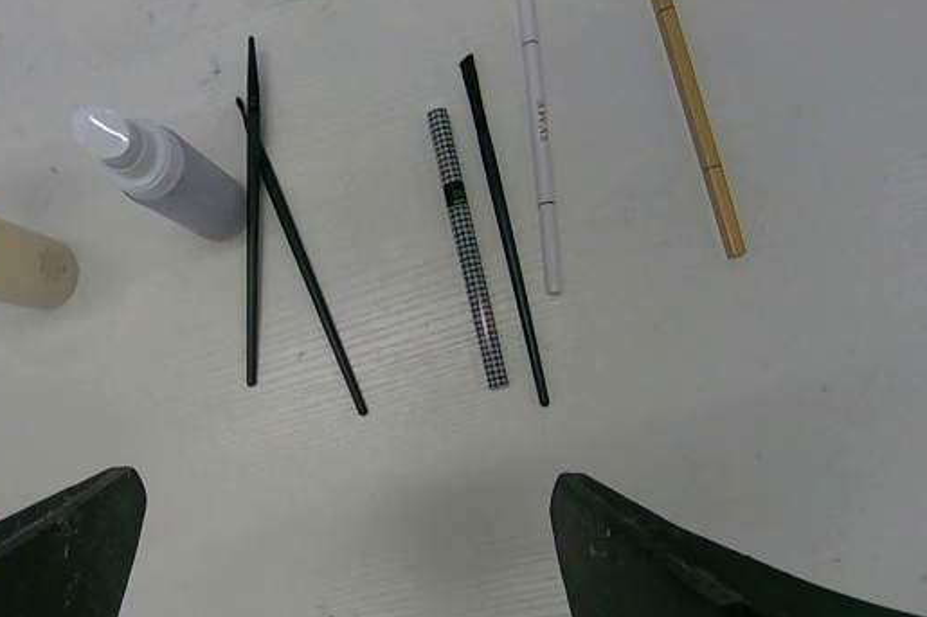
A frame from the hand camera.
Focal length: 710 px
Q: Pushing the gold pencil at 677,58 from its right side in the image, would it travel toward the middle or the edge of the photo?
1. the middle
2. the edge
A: 1
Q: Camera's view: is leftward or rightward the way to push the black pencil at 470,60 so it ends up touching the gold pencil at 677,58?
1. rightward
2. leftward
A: 1
